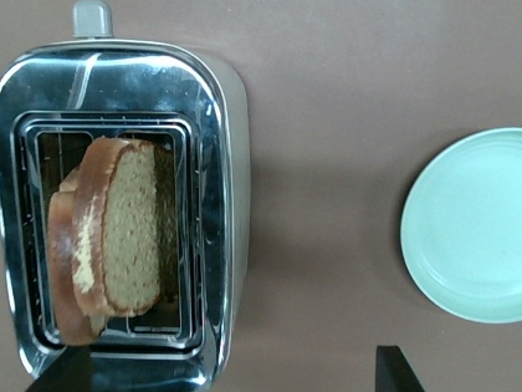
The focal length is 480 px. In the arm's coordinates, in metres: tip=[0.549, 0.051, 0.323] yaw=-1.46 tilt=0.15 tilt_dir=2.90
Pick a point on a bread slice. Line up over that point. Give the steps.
Bread slice: at (124, 205)
Where the gripper would land: (271, 158)
Offset right in the picture ≈ -0.076 m
Offset up in the picture ≈ 0.017 m, after correcting for the viewing angle (in raw pixels, the point is below the landing spot)
Picture right, in the arm's axes = (cos(yaw), sin(yaw)) = (cos(-1.46), sin(-1.46)) = (0.111, -0.994)
Picture up, in the arm's axes = (-sin(yaw), cos(yaw)) = (0.994, 0.111)
Move = offset right · picture right + offset up · picture up = -0.076 · (0.111, -0.994) + 0.017 · (0.994, 0.111) = (0.008, 0.077) m
Target = tip + move = (0.549, 0.051) + (0.008, 0.077) = (0.557, 0.128) m
Distance to move = √(0.008² + 0.077²) = 0.077 m
Lined up before the move (within 0.02 m)? 0.077 ≥ 0.02, so no
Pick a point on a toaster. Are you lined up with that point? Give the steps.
Toaster: at (68, 93)
Where the gripper would land: (271, 158)
Offset right in the picture ≈ -0.116 m
Offset up in the picture ≈ 0.079 m
Picture right, in the arm's axes = (cos(yaw), sin(yaw)) = (cos(-1.46), sin(-1.46)) = (0.111, -0.994)
Picture up, in the arm's axes = (-sin(yaw), cos(yaw)) = (0.994, 0.111)
Move = offset right · picture right + offset up · picture up = -0.116 · (0.111, -0.994) + 0.079 · (0.994, 0.111) = (0.066, 0.124) m
Target = tip + move = (0.549, 0.051) + (0.066, 0.124) = (0.615, 0.175) m
Distance to move = √(0.066² + 0.124²) = 0.140 m
Lined up (within 0.02 m)? 0.140 ≥ 0.02, so no
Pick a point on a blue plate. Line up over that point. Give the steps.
Blue plate: at (505, 218)
Where the gripper would land: (271, 158)
Offset right in the picture ≈ 0.236 m
Offset up in the picture ≈ -0.065 m
Picture right, in the arm's axes = (cos(yaw), sin(yaw)) = (cos(-1.46), sin(-1.46)) = (0.111, -0.994)
Picture up, in the arm's axes = (-sin(yaw), cos(yaw)) = (0.994, 0.111)
Move = offset right · picture right + offset up · picture up = 0.236 · (0.111, -0.994) + (-0.065) · (0.994, 0.111) = (-0.038, -0.242) m
Target = tip + move = (0.549, 0.051) + (-0.038, -0.242) = (0.511, -0.191) m
Distance to move = √((-0.038)² + (-0.242)²) = 0.245 m
Lined up before the move (within 0.02 m)? 0.245 ≥ 0.02, so no
